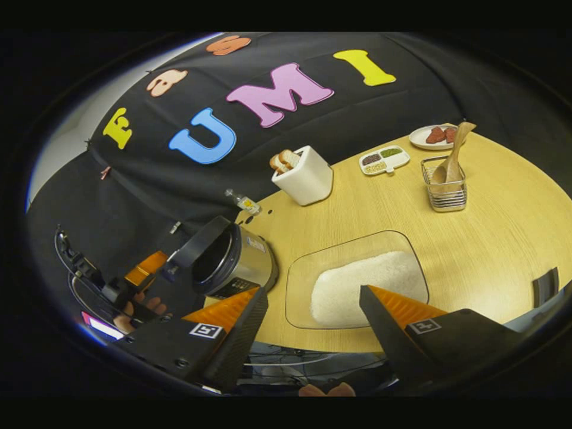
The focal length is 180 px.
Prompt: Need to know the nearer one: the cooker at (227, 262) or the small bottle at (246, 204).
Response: the cooker

